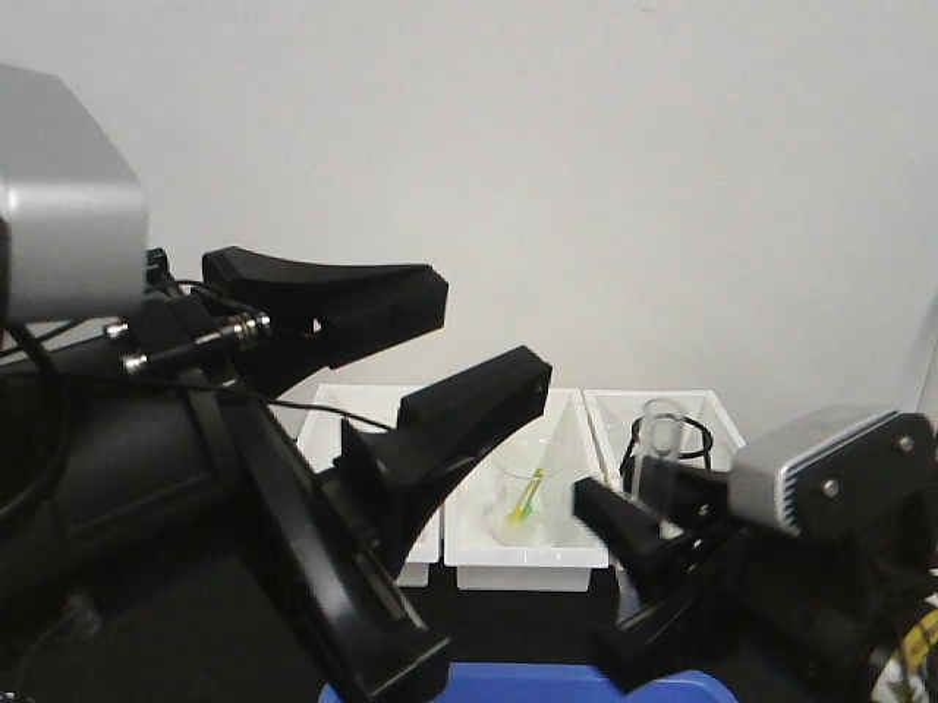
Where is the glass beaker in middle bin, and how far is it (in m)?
(526, 522), 0.801 m
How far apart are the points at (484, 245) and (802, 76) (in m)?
0.388
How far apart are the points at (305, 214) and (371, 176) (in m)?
0.090
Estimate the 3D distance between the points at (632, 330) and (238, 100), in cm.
53.0
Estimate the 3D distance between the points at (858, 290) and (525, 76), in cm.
47.5
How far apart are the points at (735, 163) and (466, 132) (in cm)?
30.6
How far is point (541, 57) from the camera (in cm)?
76.9
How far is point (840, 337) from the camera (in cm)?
89.4
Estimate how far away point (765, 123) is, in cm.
79.4
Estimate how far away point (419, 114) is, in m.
0.793
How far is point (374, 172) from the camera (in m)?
0.818
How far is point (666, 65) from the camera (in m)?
0.770
